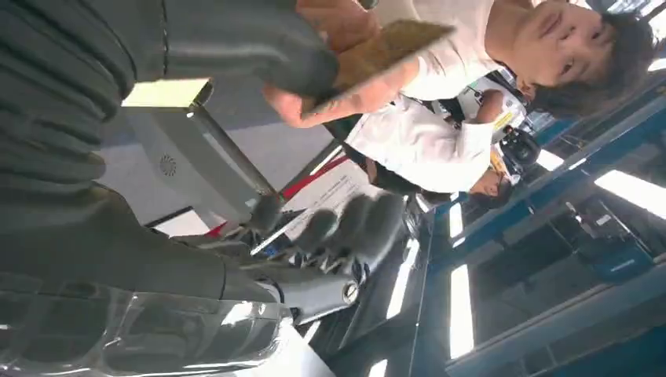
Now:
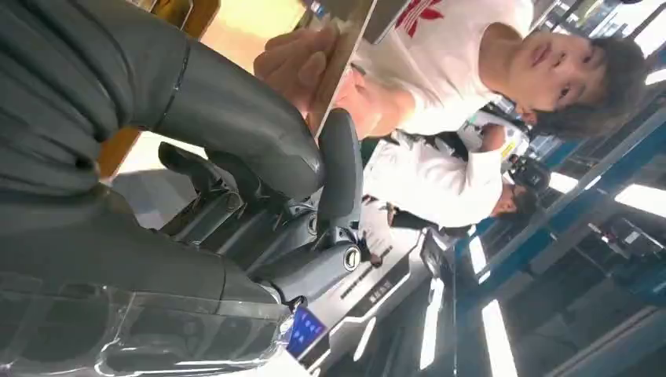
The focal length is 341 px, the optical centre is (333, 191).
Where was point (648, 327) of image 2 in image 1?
[596, 302]
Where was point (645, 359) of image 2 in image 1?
[587, 328]
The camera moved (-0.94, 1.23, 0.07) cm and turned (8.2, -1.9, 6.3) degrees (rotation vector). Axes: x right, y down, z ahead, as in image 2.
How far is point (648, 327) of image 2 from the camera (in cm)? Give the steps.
In image 1: (596, 302)
Lens distortion: small
With the camera's turn undone = (596, 302) rotated by (-8.2, 1.9, -6.3) degrees = (644, 329)
Shift in x = 644 - 648 = -4 px, too small to triangulate
Estimated depth ≈ 188.4 cm
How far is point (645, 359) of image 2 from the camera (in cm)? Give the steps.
In image 1: (587, 328)
Lens distortion: small
With the camera's turn undone = (587, 328) rotated by (-8.2, 1.9, -6.3) degrees = (641, 360)
Shift in x = 641 - 645 = -4 px, too small to triangulate
Estimated depth ≈ 190.4 cm
